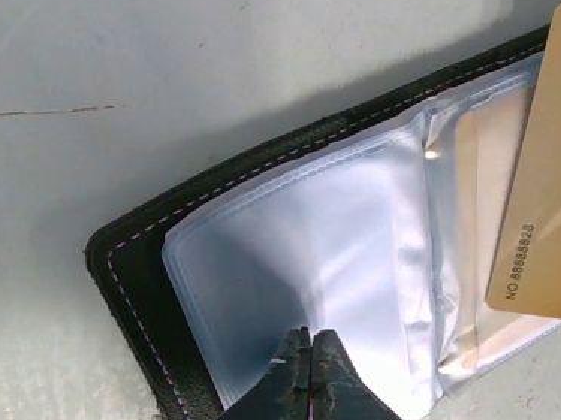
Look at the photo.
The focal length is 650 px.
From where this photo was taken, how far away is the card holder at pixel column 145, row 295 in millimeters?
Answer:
125 millimetres.
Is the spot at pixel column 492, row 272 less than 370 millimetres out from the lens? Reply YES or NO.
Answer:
YES.
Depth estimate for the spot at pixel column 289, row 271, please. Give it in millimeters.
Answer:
141 millimetres.
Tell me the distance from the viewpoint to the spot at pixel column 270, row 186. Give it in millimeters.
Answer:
129 millimetres.
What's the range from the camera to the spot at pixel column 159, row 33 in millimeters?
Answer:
112 millimetres.
